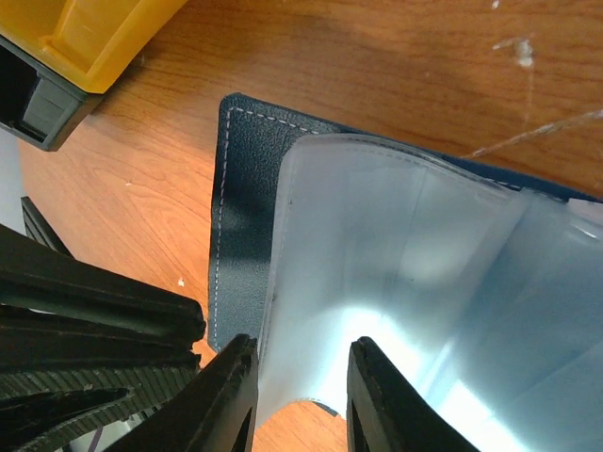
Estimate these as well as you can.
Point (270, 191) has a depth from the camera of 10.1 centimeters.
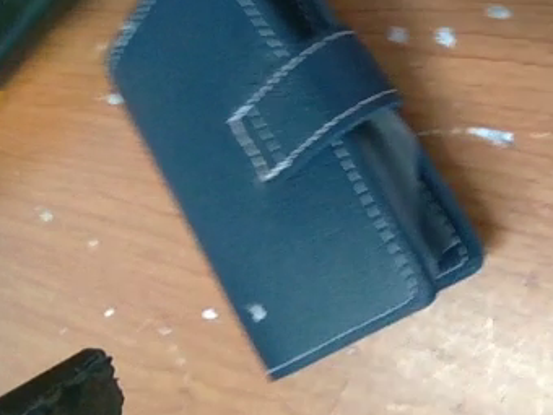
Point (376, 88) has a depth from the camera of 13.9 centimeters.
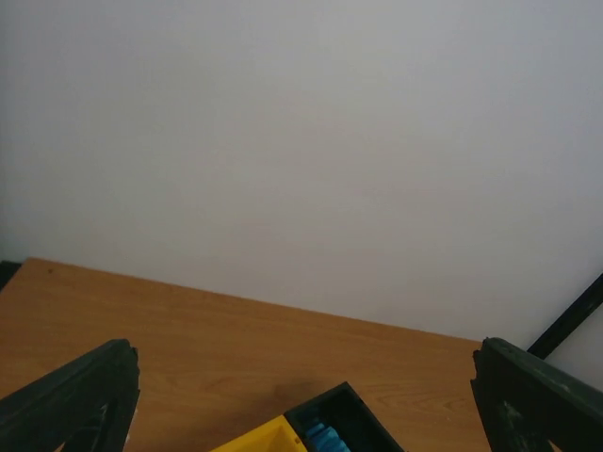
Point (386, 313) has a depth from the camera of 80.2 centimeters.
